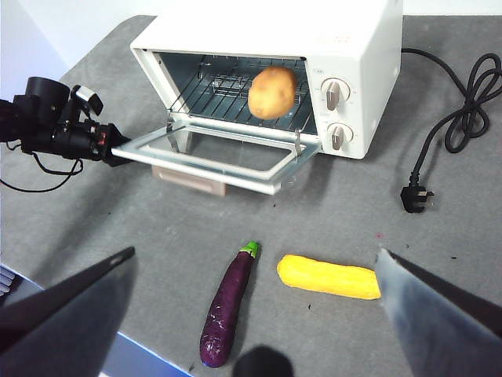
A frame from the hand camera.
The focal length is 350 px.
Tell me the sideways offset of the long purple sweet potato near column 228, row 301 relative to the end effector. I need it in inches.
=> Left 1.4 inches.
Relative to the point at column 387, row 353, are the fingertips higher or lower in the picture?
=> Higher.
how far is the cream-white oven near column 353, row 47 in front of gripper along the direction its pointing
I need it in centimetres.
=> 31.2 centimetres.
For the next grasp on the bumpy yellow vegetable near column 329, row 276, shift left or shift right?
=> Right.
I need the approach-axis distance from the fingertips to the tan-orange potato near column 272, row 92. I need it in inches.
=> 15.3 inches.
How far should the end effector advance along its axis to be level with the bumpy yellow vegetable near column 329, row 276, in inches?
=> 9.4 inches.
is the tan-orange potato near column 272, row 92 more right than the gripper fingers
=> Yes.
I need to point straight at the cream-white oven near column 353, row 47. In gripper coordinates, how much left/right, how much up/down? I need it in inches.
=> Right 4.3 inches, up 2.9 inches.
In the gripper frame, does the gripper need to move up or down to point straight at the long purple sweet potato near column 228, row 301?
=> Down.
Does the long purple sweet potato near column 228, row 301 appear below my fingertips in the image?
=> Yes.
